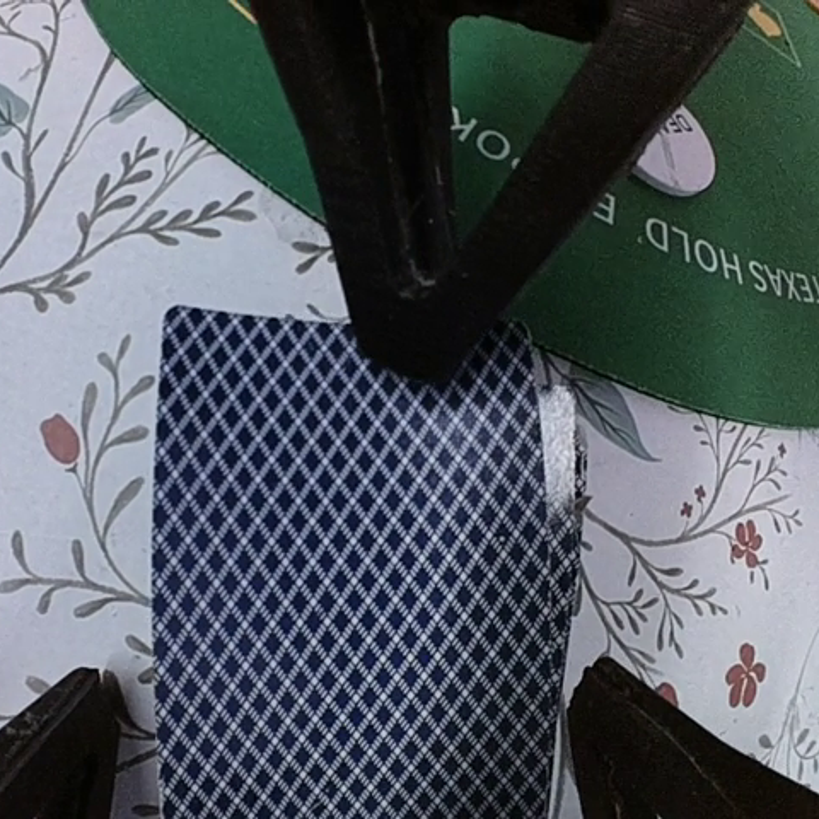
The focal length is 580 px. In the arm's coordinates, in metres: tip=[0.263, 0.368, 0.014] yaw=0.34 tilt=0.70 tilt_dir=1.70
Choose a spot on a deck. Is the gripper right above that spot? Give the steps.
Deck: at (350, 598)
Where the gripper would land: (342, 703)
Offset right in the picture: about 0.000 m
Offset up in the picture: about 0.020 m
Picture right, in the arm's axes = (cos(yaw), sin(yaw)) = (cos(0.34), sin(0.34)) = (0.943, 0.333)
Picture up, in the arm's axes = (-sin(yaw), cos(yaw)) = (-0.333, 0.943)
Move = offset right * picture right + offset up * picture up = 0.000 * (0.943, 0.333) + 0.020 * (-0.333, 0.943) = (-0.007, 0.019) m
Target = tip + move = (0.263, 0.368) + (-0.007, 0.019) = (0.256, 0.387) m
Length of the move = sqrt((-0.007)^2 + 0.019^2) = 0.02025 m
Lined up (within 0.02 m)? 0.02025 >= 0.02, so no
